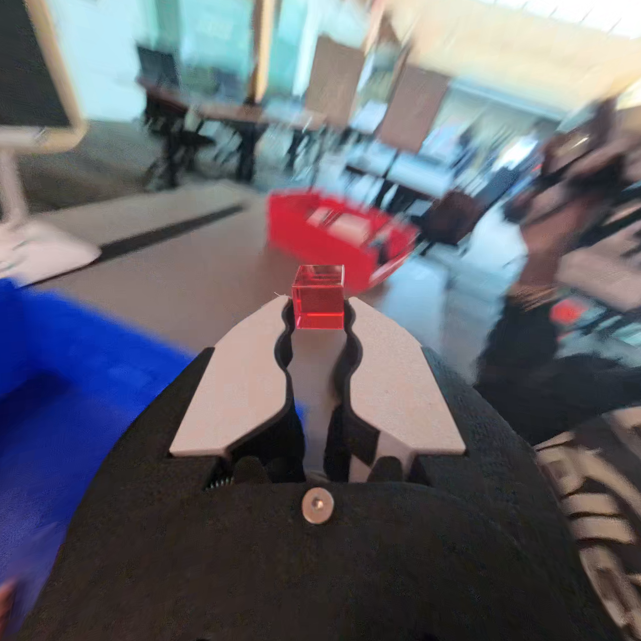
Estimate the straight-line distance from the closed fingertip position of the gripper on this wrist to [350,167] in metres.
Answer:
1.911

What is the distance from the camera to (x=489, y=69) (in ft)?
14.031

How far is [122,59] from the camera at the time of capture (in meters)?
3.905

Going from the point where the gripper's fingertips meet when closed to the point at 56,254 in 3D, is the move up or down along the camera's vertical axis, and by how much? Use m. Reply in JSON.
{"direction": "up", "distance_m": 0.093}

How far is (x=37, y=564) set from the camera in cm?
18.1

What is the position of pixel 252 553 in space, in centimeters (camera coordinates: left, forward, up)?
(1.1, 4.4, -3.8)

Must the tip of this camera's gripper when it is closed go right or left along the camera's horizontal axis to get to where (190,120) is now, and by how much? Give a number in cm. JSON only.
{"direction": "left", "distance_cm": 143.5}

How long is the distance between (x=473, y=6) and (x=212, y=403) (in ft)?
21.661

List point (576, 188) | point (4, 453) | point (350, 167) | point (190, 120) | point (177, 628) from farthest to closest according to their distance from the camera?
point (190, 120) > point (350, 167) > point (576, 188) > point (4, 453) > point (177, 628)

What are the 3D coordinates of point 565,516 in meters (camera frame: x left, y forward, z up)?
(-0.265, 0.290, -0.211)

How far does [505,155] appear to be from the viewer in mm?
4300

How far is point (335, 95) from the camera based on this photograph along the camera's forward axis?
1.320m

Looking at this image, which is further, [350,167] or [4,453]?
[350,167]

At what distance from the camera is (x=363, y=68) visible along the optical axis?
1.258 metres

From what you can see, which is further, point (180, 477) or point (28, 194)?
point (28, 194)

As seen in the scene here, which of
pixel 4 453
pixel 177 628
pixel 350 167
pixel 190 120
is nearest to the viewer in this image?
pixel 177 628

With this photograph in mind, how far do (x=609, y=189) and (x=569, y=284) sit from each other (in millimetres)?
353

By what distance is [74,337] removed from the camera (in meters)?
0.243

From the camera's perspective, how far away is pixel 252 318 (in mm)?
109

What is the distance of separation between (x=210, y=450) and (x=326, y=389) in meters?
0.302

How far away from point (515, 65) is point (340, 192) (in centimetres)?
338.1

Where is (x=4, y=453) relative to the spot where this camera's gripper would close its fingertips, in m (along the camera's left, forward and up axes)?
(0.259, 0.078, -0.119)

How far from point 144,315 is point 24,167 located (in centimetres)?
311.0

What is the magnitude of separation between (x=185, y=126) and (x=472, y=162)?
3.814 meters

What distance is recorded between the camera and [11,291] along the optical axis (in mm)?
234

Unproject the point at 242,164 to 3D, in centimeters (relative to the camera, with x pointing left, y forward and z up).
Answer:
(89.7, 310.9, 180.1)
